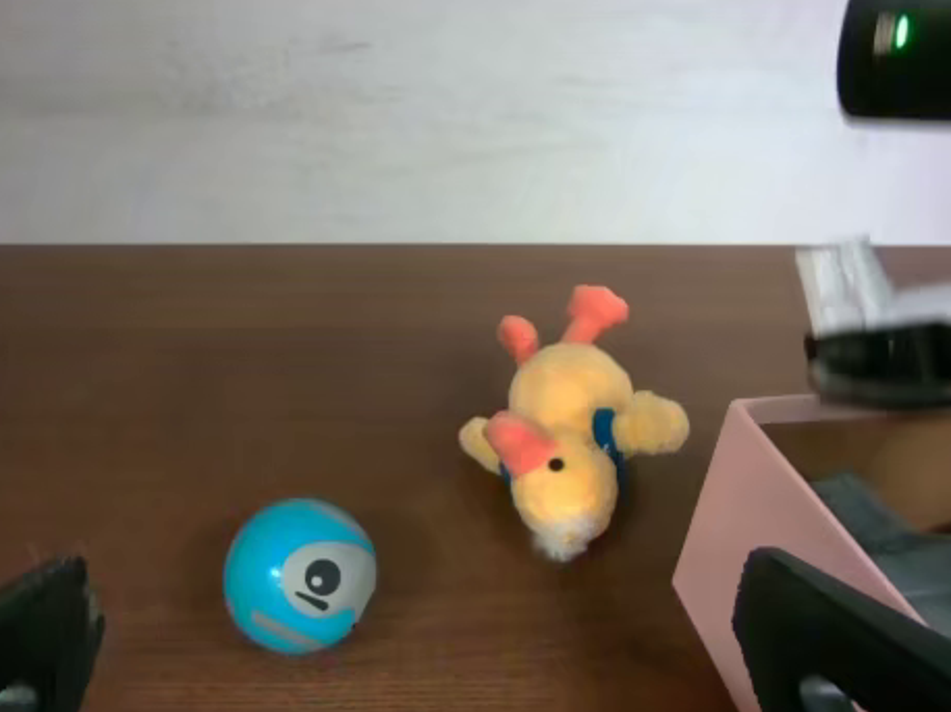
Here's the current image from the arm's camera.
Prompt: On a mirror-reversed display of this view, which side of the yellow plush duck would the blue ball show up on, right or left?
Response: right

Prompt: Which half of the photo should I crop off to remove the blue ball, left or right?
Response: left

